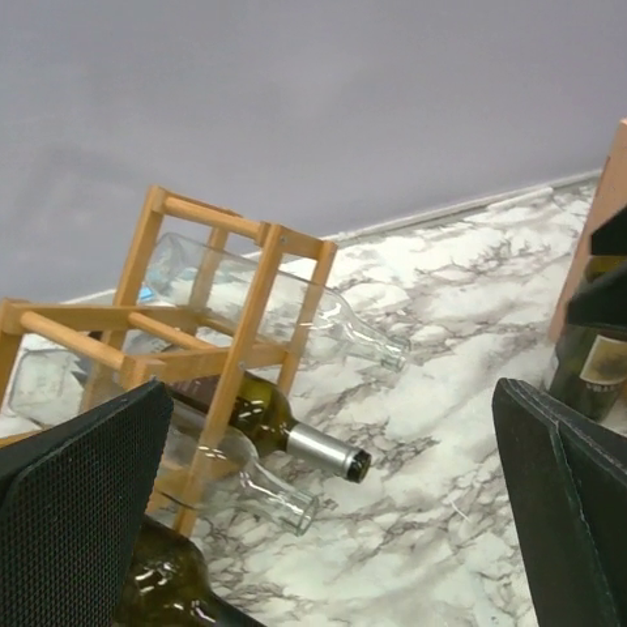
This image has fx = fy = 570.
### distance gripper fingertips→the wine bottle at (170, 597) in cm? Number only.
31.9

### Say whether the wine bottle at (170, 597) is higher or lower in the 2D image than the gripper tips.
lower

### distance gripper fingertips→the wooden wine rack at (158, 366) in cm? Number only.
23.8

